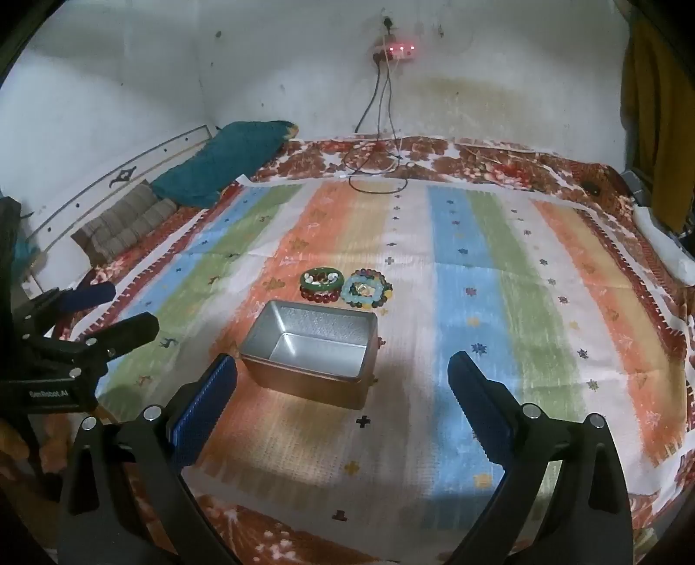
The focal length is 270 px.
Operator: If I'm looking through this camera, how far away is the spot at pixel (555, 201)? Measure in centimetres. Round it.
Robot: The depth of the spot at pixel (555, 201) is 65 centimetres.
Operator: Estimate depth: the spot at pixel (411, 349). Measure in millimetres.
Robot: In camera coordinates, the spot at pixel (411, 349) has a depth of 337 millimetres.
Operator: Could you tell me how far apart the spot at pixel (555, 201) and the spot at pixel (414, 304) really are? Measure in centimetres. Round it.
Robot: Taking depth into account, the spot at pixel (555, 201) and the spot at pixel (414, 304) are 70 centimetres apart.
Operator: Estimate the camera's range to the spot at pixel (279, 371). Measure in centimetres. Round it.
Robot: The spot at pixel (279, 371) is at a depth of 27 centimetres.
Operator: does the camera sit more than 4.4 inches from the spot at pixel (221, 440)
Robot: yes
